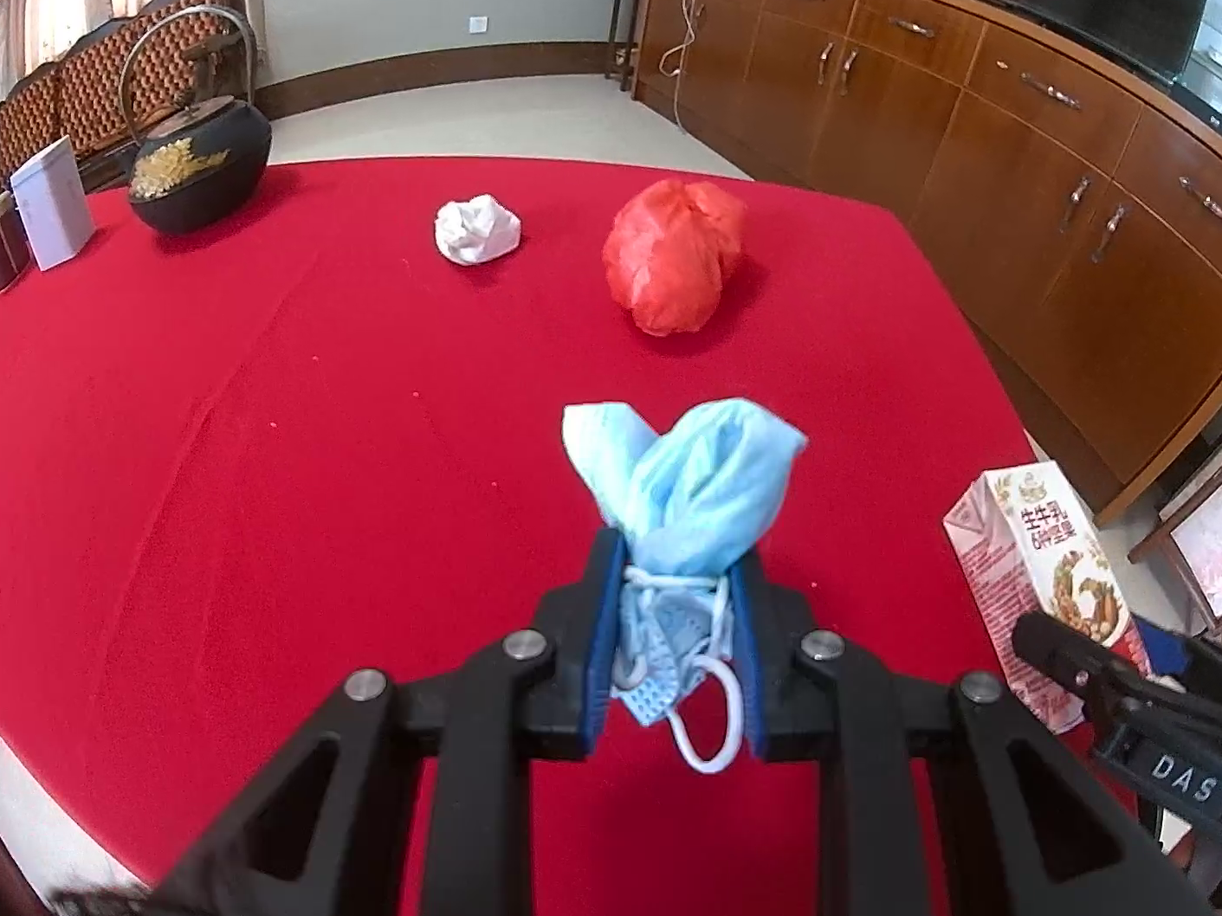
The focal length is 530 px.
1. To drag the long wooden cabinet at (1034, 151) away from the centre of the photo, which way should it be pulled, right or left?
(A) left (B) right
(B) right
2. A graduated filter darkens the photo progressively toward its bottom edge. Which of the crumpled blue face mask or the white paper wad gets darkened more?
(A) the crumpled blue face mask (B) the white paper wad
(A) the crumpled blue face mask
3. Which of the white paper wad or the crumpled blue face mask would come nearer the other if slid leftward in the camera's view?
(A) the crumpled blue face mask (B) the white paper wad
(A) the crumpled blue face mask
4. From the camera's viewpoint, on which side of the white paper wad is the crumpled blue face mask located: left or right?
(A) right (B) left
(A) right
